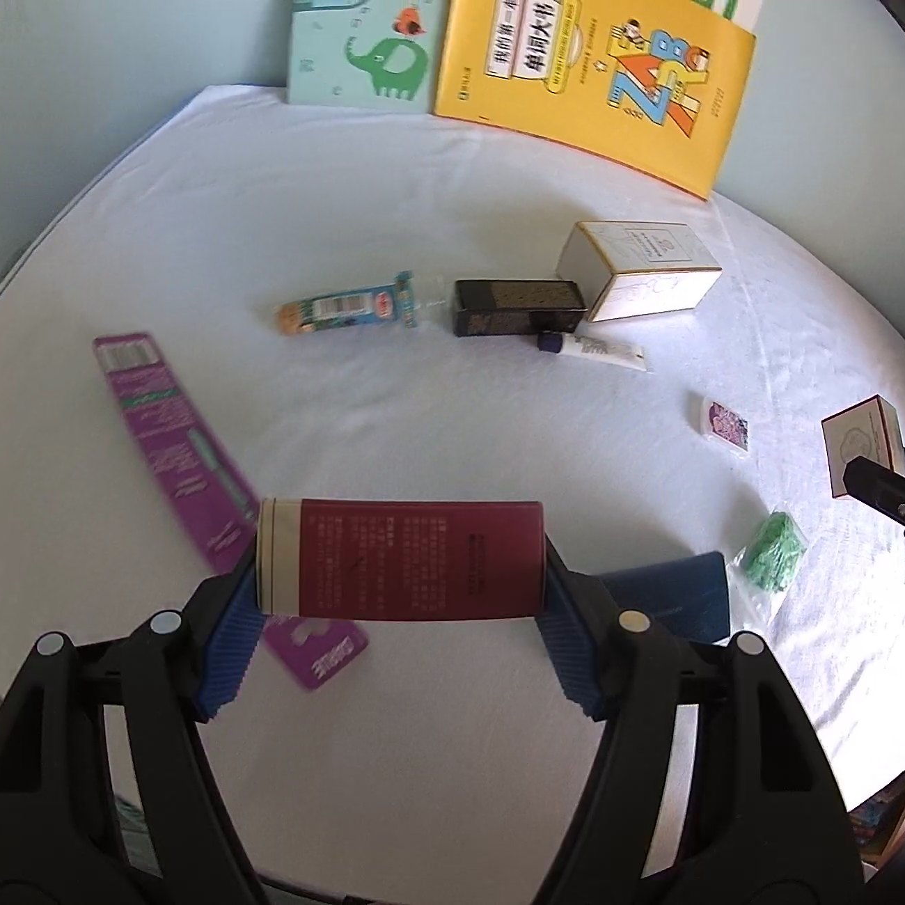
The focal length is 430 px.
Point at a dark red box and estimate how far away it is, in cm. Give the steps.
Position in the image: (399, 557)
Opposite edges: (400, 622), (401, 501)
Size in the image = sqrt((401 - 400)**2 + (622 - 501)**2) = 121 px
Real size ~ 2.8 cm
Distance from the camera = focal length * real size / size in the image = 430 * 2.8 / 121 = 10.0 cm
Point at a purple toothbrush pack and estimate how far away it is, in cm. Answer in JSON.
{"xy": [168, 425], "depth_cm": 20.0}
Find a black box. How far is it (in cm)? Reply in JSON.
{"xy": [517, 306], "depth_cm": 22.4}
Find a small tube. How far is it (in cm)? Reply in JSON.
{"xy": [600, 347], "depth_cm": 23.3}
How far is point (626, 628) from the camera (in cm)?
6.9
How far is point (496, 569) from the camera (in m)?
0.09
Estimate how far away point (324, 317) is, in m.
0.23
